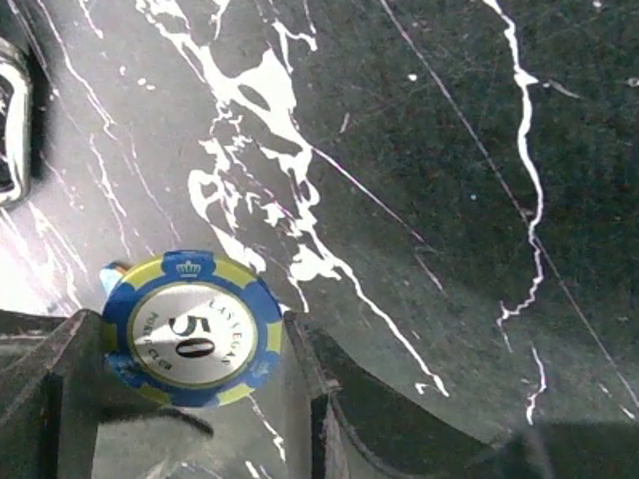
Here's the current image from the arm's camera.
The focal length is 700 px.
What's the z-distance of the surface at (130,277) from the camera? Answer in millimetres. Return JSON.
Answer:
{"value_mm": 140}
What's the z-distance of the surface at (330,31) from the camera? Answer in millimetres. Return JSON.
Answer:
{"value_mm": 131}
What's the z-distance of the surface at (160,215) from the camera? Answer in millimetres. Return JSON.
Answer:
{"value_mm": 225}
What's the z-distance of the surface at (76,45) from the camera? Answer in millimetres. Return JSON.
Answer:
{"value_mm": 194}
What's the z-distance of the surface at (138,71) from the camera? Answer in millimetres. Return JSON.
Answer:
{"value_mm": 181}
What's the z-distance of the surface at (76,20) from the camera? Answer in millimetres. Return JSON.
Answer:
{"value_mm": 186}
